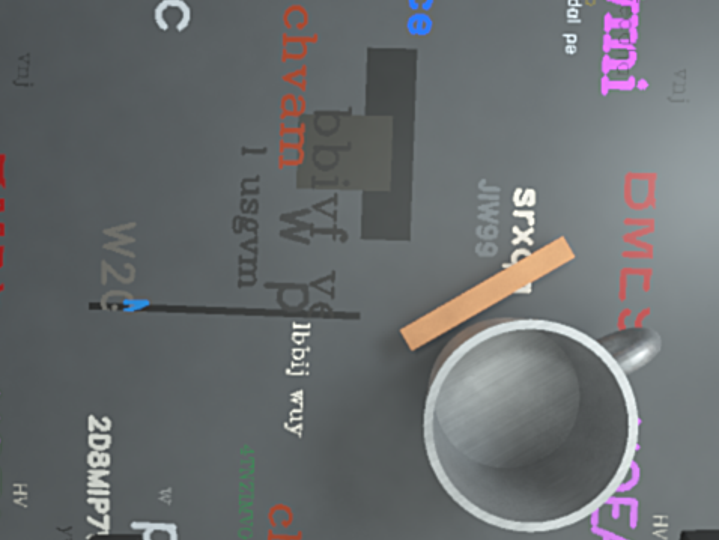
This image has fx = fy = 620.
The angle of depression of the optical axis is 82°.
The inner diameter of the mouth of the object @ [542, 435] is 7.8cm.
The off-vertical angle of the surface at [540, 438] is 90°.
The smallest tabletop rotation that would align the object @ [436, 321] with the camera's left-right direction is 30°.
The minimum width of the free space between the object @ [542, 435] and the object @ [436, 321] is 0.5cm.
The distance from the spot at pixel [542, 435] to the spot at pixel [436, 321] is 8.3cm.
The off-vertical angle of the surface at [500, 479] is 1°.
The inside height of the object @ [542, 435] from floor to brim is 8.1cm.
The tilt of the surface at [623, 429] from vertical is 2°.
